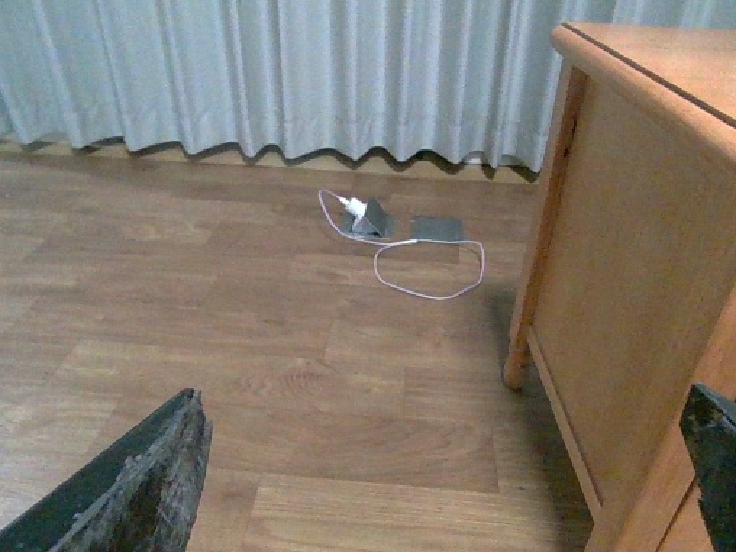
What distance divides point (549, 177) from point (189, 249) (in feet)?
2.844

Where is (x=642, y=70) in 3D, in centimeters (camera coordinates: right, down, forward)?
(21.9, -16.4, 45.9)

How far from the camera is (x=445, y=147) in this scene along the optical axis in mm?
1719

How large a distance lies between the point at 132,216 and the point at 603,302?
3.989ft

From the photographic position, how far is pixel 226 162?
5.814 feet

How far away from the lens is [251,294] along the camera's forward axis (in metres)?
1.157

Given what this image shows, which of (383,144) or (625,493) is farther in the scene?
(383,144)

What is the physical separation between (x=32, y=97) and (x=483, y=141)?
1316mm

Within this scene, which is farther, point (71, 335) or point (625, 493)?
point (71, 335)

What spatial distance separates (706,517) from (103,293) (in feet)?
3.957

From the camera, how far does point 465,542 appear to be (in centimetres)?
68.5

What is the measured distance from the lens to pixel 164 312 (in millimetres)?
1096

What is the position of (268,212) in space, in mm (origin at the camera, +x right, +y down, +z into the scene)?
(-252, -161, 1486)

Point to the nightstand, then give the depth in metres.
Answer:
(642, 302), 0.466 metres

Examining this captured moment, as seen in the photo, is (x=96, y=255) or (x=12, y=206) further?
(x=12, y=206)

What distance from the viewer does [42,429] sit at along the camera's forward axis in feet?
2.762

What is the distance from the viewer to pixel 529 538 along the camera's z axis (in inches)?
27.20

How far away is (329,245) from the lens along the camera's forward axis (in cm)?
134.3
